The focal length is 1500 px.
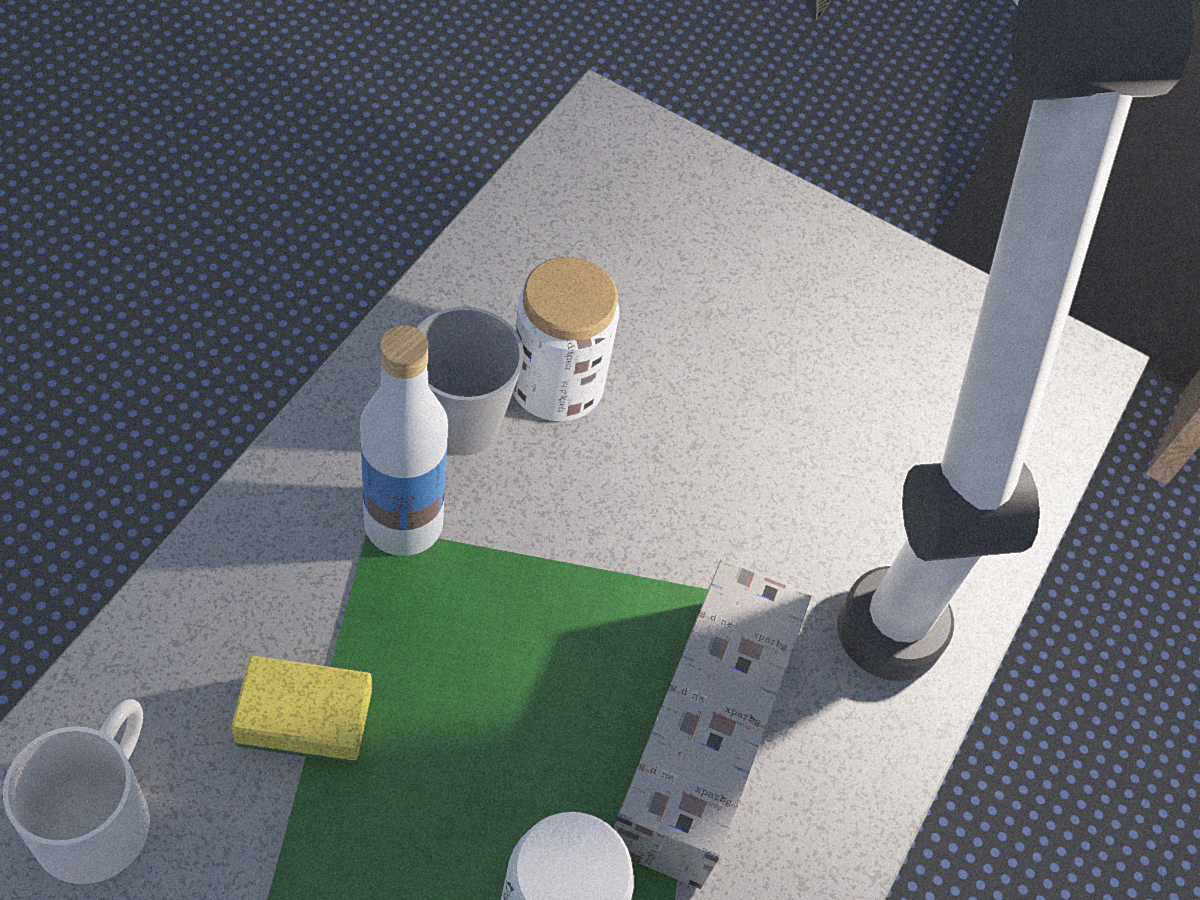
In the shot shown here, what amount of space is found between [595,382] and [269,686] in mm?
345

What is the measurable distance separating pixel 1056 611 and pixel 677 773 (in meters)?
1.184

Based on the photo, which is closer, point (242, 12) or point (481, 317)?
point (481, 317)

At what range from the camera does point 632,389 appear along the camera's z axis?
4.065 feet

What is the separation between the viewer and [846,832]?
1.058m

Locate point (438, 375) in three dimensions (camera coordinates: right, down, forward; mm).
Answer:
(-128, -59, 1185)

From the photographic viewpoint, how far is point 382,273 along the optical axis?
2.201 meters

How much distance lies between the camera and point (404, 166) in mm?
2315

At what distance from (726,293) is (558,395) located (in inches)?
8.40

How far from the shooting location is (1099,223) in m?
2.114

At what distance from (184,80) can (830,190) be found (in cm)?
103.6

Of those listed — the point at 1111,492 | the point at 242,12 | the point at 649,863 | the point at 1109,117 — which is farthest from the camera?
the point at 242,12

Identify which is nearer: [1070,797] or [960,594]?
[960,594]

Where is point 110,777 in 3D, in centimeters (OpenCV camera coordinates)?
(-33.2, 22.2, 101.6)

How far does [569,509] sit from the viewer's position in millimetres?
1172

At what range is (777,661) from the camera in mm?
1040

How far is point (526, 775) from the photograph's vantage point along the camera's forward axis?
3.449 ft
